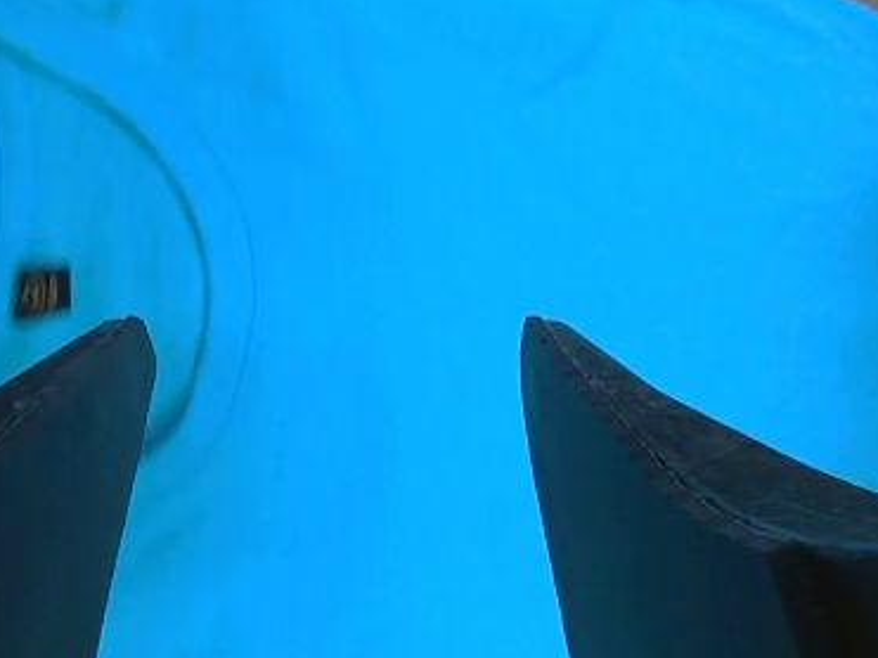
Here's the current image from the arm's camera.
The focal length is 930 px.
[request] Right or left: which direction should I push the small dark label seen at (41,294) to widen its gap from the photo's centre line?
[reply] left
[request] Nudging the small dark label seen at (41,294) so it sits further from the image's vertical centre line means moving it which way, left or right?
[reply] left
